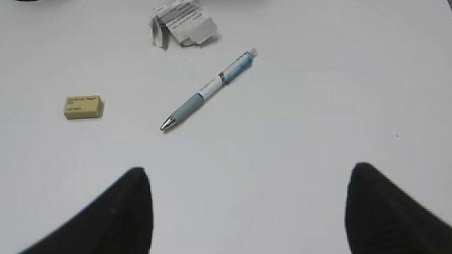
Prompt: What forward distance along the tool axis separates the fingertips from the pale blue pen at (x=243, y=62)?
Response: About 33.3 cm.

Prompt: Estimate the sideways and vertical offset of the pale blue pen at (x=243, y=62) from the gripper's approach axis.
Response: It's 0.3 cm left and 6.3 cm down in the gripper's frame.

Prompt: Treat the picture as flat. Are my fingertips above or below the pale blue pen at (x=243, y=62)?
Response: The fingertips appear below the pale blue pen at (x=243, y=62) in the picture.

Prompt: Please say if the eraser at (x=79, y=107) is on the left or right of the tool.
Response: I'm going with left.

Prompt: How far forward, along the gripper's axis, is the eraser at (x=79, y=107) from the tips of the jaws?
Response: 27.3 cm in the pointing direction.

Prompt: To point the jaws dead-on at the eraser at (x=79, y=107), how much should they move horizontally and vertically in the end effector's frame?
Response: The alignment correction needed for the eraser at (x=79, y=107) in the end effector's frame is 16.4 cm left and 9.0 cm down.

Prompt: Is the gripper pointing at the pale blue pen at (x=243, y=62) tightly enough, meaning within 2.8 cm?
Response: nope

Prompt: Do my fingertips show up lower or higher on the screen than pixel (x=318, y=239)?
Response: In the photo, the fingertips appear higher than pixel (x=318, y=239).

